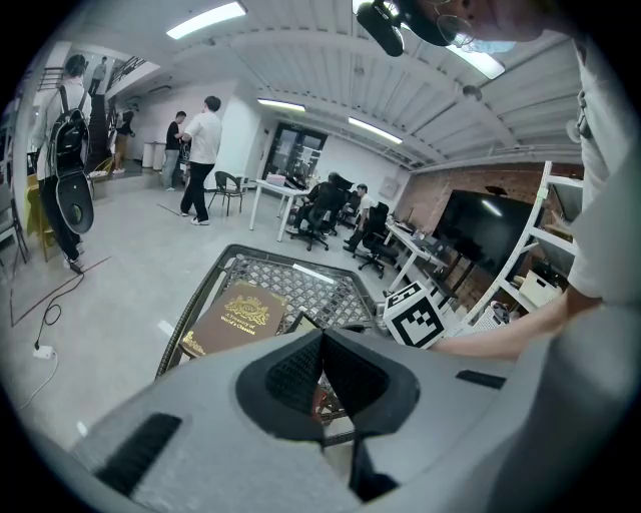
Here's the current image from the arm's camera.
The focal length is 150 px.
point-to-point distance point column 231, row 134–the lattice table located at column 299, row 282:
4.2 meters.
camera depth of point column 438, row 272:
1.5 meters.
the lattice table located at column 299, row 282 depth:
0.6 meters.
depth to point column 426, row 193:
3.1 meters.
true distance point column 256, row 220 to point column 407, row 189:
4.4 meters.
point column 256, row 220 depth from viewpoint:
2.5 meters.
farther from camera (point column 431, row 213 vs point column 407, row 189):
Point column 407, row 189.
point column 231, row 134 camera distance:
2.7 meters.
